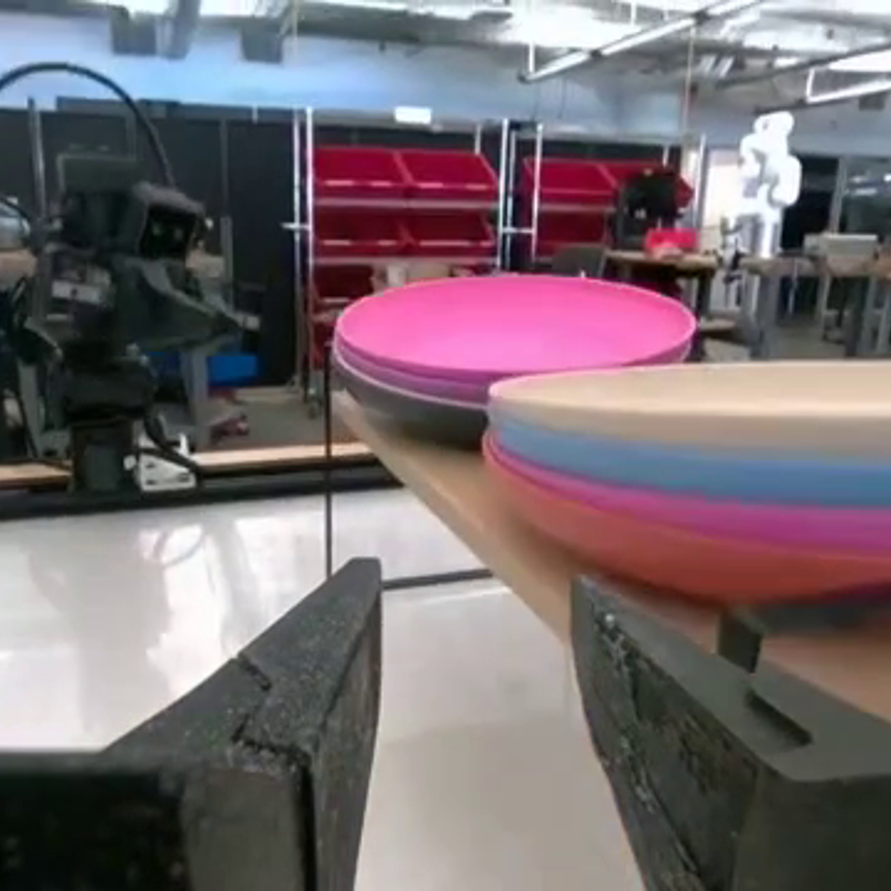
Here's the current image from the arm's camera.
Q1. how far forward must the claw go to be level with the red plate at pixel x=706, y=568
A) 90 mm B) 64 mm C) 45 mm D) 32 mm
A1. A) 90 mm

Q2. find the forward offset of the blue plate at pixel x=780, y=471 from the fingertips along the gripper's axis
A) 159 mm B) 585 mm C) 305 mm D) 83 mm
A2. D) 83 mm

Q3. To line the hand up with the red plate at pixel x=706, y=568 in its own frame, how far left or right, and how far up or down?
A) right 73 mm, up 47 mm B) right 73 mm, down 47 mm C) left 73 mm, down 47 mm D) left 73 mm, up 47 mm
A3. B) right 73 mm, down 47 mm

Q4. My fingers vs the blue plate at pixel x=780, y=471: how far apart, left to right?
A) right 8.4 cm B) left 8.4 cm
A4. A) right 8.4 cm

